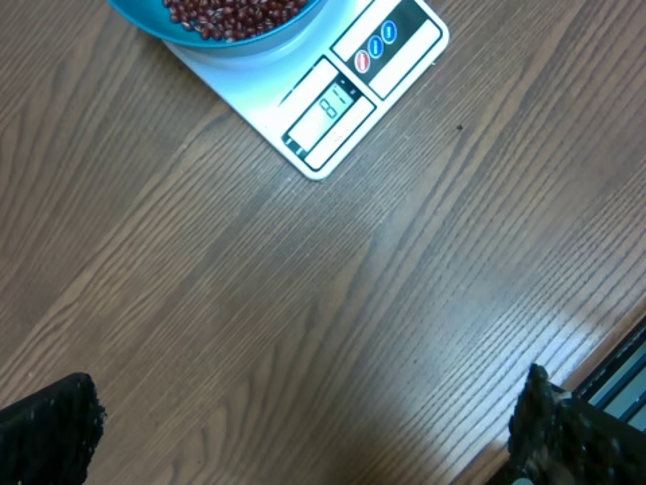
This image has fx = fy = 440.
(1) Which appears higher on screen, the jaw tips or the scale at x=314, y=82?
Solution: the scale at x=314, y=82
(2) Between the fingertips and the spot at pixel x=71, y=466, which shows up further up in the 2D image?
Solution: the fingertips
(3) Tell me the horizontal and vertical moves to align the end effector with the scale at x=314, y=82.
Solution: 0.0 centimetres to the right and 3.6 centimetres up
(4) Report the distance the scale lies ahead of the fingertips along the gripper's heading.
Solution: 27.5 centimetres
